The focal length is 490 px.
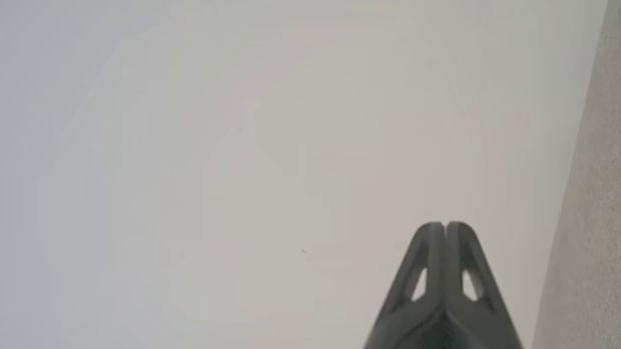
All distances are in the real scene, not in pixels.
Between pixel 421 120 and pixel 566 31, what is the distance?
189mm

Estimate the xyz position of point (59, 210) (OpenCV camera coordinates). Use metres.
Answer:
(-0.289, 0.043, 0.678)

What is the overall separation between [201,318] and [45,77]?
35.1 centimetres

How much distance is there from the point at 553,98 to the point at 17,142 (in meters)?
0.605

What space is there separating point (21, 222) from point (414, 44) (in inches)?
20.37

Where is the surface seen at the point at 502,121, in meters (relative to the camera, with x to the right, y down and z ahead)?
(0.218, -0.060, 0.534)

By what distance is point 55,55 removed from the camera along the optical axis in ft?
1.911

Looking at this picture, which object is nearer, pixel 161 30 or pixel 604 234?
pixel 604 234

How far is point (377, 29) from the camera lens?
516mm

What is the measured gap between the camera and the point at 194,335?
2.444ft

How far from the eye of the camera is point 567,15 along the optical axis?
0.474 meters

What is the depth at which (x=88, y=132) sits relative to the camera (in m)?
0.624

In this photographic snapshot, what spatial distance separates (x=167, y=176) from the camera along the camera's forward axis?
0.637 meters

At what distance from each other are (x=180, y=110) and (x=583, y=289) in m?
0.454

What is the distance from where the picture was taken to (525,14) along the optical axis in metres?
0.479

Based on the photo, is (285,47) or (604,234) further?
(285,47)

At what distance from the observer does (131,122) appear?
61.0 cm

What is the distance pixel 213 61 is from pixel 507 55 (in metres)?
0.315

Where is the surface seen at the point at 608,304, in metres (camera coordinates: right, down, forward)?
(0.196, 0.089, 0.296)

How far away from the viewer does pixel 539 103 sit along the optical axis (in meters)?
0.518
